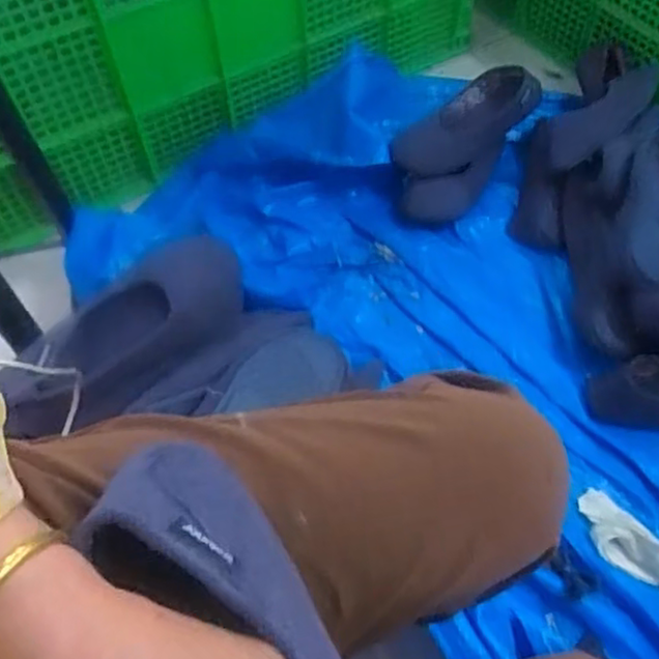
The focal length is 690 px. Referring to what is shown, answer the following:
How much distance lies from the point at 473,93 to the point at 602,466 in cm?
57.5

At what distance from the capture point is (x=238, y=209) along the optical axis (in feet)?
3.37

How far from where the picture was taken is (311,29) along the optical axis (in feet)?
3.52

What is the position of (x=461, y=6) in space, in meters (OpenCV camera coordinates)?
(0.237, -0.580, 1.190)

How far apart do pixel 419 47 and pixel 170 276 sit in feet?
2.62

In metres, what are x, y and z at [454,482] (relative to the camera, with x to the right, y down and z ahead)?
(0.063, 0.076, 0.350)

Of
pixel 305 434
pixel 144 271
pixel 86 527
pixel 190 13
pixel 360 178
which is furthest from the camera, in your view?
pixel 360 178

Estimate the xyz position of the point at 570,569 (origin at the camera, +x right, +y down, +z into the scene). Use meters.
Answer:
(0.259, 0.256, 0.744)

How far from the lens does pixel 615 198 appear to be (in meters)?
0.92

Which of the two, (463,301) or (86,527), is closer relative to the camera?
(86,527)

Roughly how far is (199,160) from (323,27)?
0.29 metres

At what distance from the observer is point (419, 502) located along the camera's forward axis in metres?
0.35

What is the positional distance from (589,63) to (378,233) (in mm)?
537

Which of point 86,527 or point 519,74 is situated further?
point 519,74

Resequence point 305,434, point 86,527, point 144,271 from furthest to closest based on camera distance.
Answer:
point 144,271
point 305,434
point 86,527

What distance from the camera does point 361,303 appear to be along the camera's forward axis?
38.76 inches

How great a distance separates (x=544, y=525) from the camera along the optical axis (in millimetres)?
367

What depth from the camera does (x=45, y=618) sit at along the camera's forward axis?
0.767 feet

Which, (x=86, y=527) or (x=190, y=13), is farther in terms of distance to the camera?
(x=190, y=13)

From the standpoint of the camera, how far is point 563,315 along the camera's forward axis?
972mm

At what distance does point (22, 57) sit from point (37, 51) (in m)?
0.02

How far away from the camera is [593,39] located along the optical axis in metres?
1.17

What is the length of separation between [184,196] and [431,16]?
55.3cm
